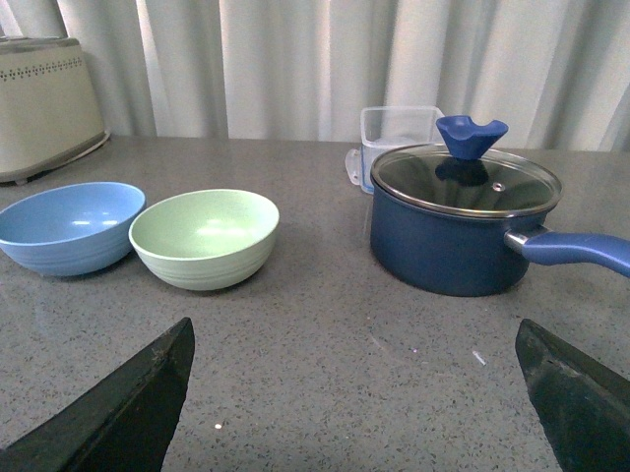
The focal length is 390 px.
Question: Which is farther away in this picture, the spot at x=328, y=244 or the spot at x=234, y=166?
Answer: the spot at x=234, y=166

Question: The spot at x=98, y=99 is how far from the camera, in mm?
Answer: 766 millimetres

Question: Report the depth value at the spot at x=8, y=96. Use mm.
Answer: 551 millimetres

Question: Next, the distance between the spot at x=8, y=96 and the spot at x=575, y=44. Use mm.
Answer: 903 millimetres

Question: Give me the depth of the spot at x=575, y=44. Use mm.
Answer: 671 millimetres

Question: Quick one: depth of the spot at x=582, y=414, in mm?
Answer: 78 millimetres

